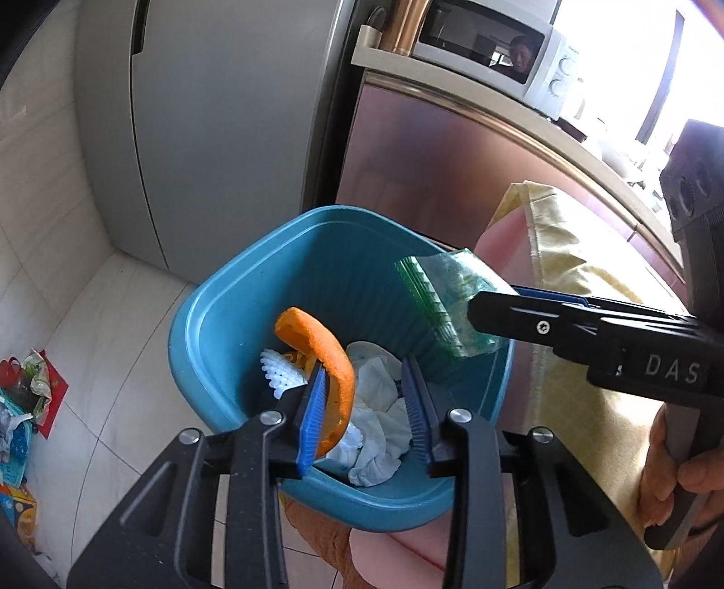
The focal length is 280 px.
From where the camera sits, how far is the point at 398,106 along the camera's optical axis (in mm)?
434

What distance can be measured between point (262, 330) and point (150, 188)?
69.1cm

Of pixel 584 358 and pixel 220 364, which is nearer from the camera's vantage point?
pixel 584 358

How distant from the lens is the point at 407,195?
22.62 inches

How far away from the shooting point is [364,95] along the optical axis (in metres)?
0.43

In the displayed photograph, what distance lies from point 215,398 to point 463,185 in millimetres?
563

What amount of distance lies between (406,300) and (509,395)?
128mm

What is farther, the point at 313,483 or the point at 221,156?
the point at 221,156

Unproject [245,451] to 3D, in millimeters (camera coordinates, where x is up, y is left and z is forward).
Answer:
(-42, 32, 61)

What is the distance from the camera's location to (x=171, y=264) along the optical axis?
31.65 inches

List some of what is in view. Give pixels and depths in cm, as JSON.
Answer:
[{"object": "grey fridge", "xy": [217, 127], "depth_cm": 42.8}, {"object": "blue trash bin", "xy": [195, 326], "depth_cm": 13.7}, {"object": "wrapper", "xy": [444, 299], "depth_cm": 13.6}, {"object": "curved orange peel", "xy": [331, 354], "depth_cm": 12.3}]

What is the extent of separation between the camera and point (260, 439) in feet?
0.22

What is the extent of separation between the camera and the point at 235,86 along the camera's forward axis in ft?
1.19

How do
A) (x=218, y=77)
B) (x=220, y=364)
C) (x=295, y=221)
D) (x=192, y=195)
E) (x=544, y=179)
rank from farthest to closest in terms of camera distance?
(x=192, y=195), (x=544, y=179), (x=218, y=77), (x=295, y=221), (x=220, y=364)

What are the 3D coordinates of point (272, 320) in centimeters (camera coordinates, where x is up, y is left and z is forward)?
(-2.4, 8.3, 24.2)

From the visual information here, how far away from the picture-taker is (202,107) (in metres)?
0.40

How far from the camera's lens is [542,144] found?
1.320ft

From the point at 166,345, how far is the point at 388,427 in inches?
33.08
